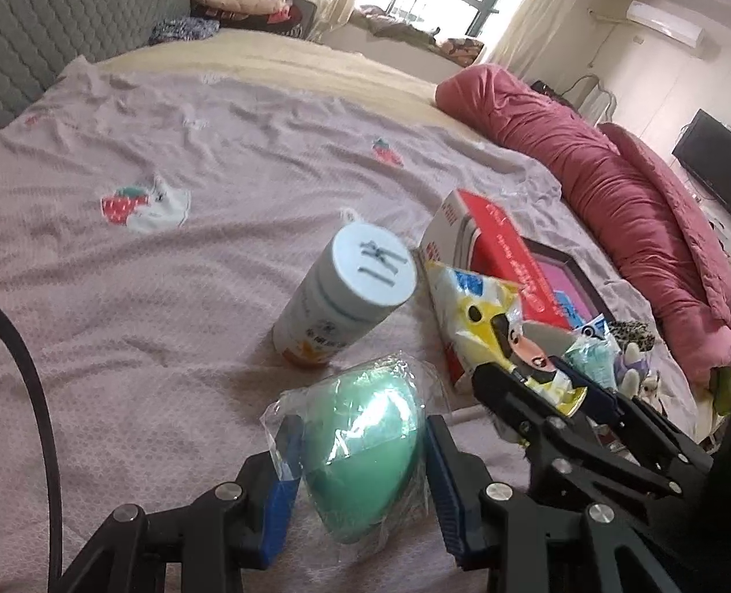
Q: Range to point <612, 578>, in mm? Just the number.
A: 39
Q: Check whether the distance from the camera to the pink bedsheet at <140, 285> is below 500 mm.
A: Yes
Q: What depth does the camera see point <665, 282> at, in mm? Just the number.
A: 594
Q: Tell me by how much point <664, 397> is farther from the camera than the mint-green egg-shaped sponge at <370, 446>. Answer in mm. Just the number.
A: 310
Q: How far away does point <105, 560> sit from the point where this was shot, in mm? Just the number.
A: 44
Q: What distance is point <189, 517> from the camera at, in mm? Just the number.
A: 61
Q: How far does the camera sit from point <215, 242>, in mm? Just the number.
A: 262
